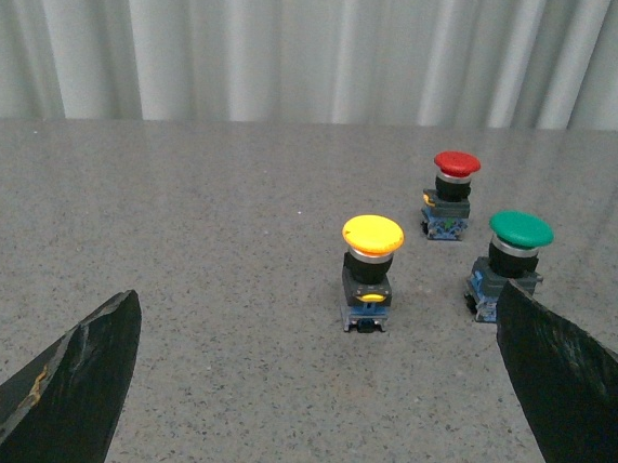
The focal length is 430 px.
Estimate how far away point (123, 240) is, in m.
0.397
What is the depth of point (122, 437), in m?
0.230
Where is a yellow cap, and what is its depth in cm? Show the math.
Pixel: (373, 235)
Edge pixels: (343, 235), (403, 235)
Apparent size = 403 - 343 = 60 px
Physical size ≈ 3.7 cm
Distance from the camera = focal length × physical size / apparent size = 430 × 3.7 / 60 = 26.5 cm
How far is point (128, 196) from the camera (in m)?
0.471
